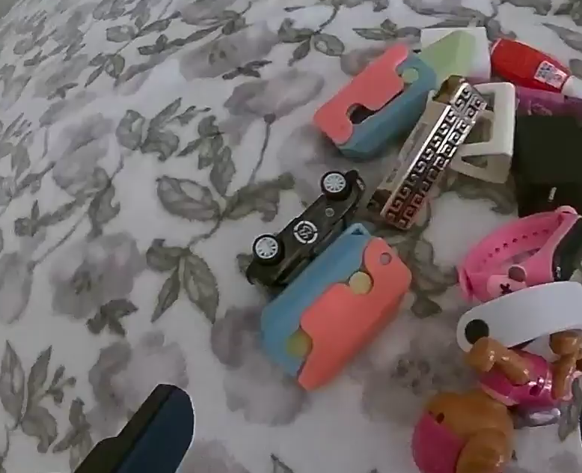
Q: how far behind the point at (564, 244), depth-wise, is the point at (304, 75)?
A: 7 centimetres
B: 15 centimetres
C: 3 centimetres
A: B: 15 centimetres
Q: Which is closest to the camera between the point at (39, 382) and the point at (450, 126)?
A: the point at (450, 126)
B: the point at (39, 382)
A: A: the point at (450, 126)
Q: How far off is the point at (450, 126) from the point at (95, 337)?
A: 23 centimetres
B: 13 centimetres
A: A: 23 centimetres
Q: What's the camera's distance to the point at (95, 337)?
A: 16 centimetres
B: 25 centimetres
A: B: 25 centimetres
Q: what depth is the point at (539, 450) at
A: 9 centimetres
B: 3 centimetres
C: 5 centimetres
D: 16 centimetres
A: D: 16 centimetres
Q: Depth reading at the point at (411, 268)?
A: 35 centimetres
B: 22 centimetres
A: B: 22 centimetres
